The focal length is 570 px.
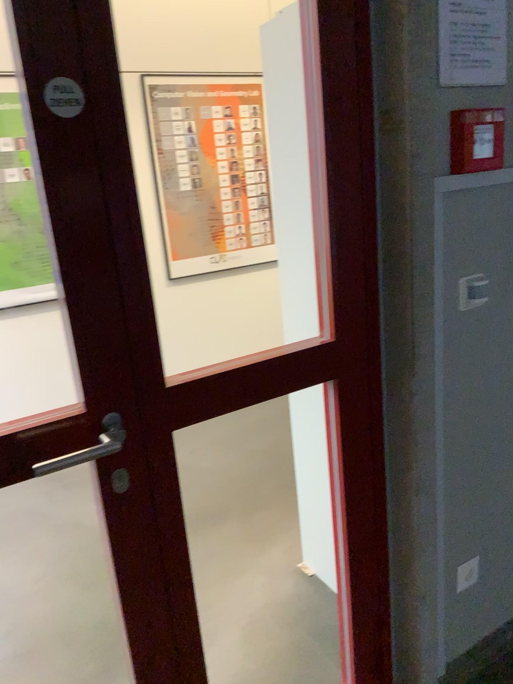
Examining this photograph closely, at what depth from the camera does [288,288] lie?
1.85m

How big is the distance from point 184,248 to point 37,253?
95cm

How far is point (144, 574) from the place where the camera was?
3.67ft

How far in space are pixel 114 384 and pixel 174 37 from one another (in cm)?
330

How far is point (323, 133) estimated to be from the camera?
1.16 metres

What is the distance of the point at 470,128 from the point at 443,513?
0.97 metres

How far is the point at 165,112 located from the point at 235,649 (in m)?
3.13

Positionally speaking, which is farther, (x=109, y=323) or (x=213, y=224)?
(x=213, y=224)

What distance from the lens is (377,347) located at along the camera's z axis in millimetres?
1350

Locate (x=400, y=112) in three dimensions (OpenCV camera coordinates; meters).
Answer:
(0.30, -0.46, 1.17)

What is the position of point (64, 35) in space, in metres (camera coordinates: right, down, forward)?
(-0.29, -0.46, 0.87)

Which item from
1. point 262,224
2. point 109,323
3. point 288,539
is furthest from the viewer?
point 262,224

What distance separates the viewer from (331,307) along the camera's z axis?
4.07 feet

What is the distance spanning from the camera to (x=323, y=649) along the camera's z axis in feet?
5.94

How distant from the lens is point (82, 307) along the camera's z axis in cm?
97

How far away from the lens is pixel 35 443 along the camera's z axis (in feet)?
3.20

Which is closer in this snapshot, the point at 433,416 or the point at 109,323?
the point at 109,323

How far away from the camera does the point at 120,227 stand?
97 cm

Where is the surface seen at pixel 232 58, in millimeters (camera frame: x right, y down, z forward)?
(-153, -1847, 3820)

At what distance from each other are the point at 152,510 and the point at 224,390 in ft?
0.90

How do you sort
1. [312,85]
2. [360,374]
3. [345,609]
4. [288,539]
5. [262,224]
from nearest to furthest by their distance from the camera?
1. [312,85]
2. [360,374]
3. [345,609]
4. [288,539]
5. [262,224]

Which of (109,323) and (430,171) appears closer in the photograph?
(109,323)

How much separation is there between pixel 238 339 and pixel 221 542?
2.14 meters
